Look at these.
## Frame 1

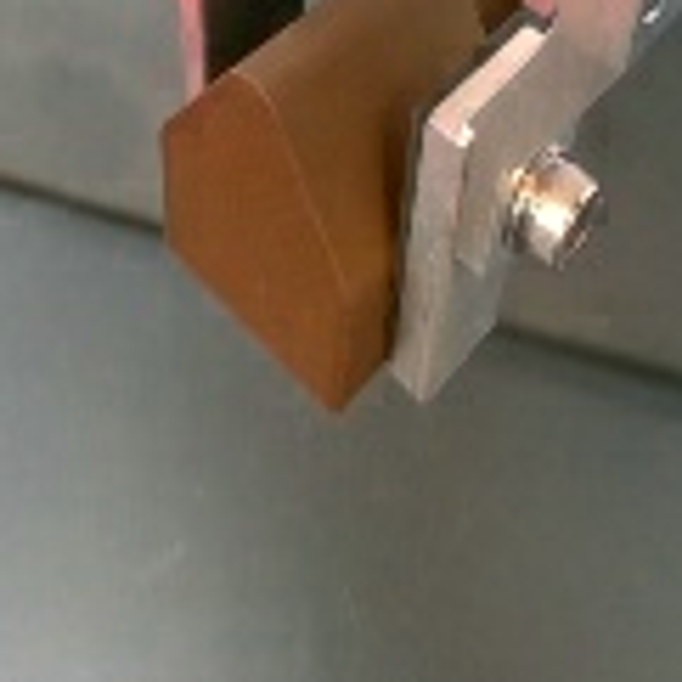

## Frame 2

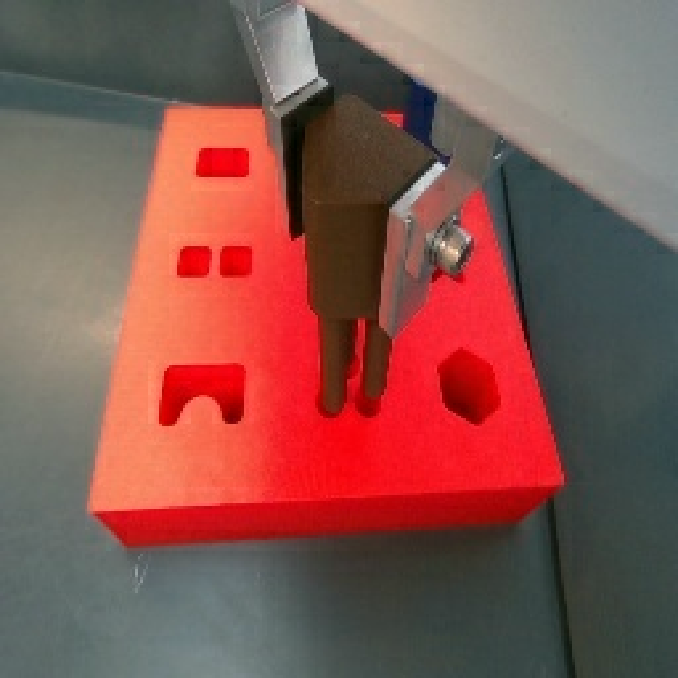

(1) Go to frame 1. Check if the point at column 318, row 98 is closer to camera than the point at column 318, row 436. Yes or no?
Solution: Yes.
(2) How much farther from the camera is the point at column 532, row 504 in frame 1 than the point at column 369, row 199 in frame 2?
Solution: 16.0 cm.
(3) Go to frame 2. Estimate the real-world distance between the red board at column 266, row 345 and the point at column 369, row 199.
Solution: 12.2 cm.
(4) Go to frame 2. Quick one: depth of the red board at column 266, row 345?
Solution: 22.7 cm.
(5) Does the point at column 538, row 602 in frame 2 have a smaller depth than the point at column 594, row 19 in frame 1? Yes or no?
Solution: No.
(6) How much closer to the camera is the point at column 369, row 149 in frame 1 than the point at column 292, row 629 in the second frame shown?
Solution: 8.7 cm.
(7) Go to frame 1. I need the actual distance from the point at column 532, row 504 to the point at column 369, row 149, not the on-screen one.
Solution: 17.4 cm.
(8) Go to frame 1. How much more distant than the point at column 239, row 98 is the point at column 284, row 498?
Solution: 15.1 cm.
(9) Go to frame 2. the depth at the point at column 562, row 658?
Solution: 21.7 cm.
